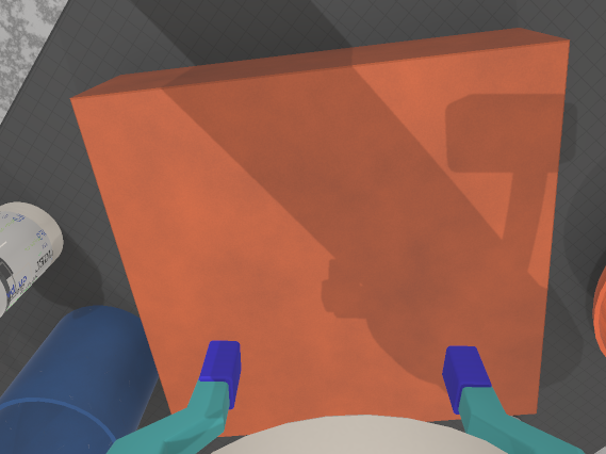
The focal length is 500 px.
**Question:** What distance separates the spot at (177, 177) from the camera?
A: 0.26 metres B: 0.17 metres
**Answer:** A: 0.26 metres

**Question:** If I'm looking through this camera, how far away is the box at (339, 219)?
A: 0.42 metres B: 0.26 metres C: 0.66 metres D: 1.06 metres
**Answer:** B: 0.26 metres

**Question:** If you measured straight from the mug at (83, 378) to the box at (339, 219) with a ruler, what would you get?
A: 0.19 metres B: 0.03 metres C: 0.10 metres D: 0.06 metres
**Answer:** A: 0.19 metres

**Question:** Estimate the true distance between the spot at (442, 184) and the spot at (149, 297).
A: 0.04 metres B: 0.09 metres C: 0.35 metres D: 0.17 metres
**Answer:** D: 0.17 metres

